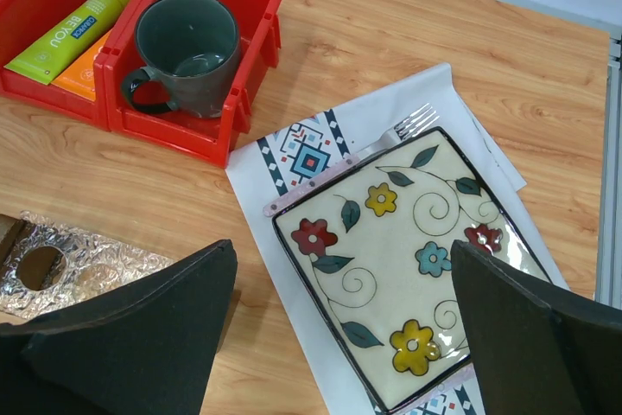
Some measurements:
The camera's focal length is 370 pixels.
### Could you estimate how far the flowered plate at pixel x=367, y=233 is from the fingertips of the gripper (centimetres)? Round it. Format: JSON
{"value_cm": 23}

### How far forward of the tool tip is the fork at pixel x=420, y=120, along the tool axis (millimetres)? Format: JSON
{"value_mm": 256}

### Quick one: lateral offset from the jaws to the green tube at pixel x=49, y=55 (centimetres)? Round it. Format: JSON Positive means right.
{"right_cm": -29}

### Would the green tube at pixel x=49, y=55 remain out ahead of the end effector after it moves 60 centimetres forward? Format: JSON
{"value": false}

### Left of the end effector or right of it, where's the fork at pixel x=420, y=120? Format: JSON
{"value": "right"}

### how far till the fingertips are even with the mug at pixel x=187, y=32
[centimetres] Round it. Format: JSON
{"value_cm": 28}

